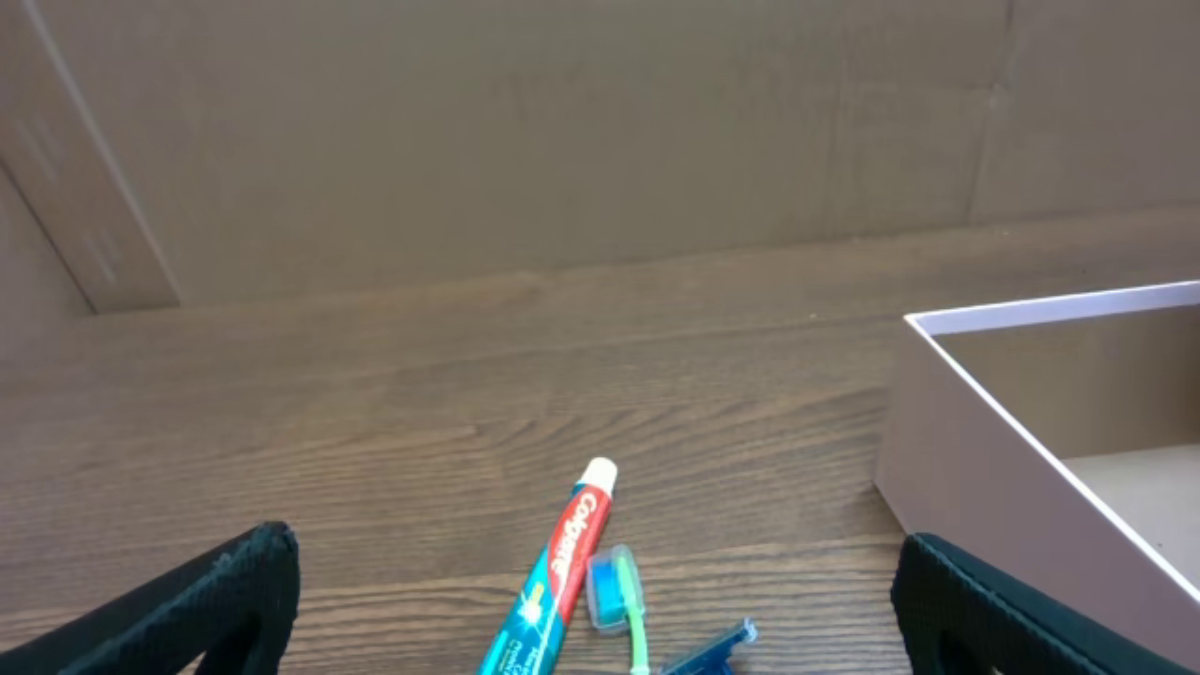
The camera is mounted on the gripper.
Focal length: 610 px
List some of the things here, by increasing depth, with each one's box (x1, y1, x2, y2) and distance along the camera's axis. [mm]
red toothpaste tube: [478, 458, 617, 675], 250 mm
green toothbrush: [587, 546, 651, 675], 273 mm
white box: [876, 281, 1200, 669], 316 mm

